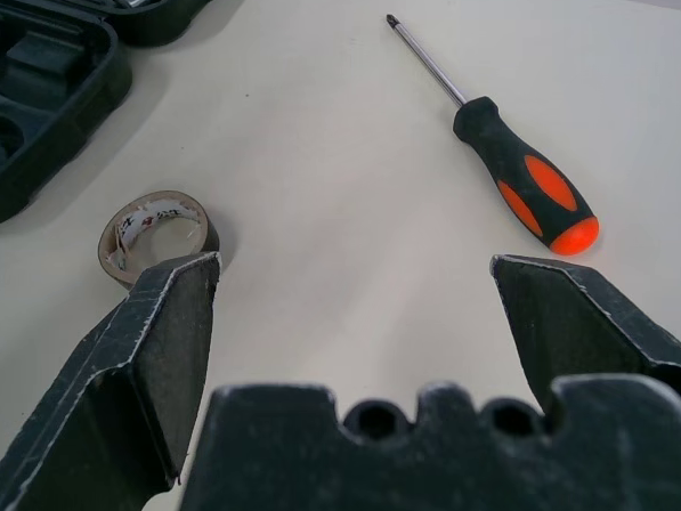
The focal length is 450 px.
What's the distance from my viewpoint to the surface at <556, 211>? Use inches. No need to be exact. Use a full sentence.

The depth of the surface at <556, 211> is 8 inches.

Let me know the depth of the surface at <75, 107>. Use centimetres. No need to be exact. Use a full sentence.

The surface at <75, 107> is at a depth of 24 centimetres.

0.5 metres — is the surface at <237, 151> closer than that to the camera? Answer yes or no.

Yes

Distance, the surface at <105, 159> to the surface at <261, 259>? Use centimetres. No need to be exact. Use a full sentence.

A straight line from the surface at <105, 159> to the surface at <261, 259> would be 11 centimetres long.

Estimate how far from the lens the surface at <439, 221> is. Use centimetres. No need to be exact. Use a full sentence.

The camera sees the surface at <439, 221> at a depth of 22 centimetres.

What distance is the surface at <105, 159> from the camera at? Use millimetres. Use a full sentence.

The estimated depth of the surface at <105, 159> from the camera is 249 millimetres.

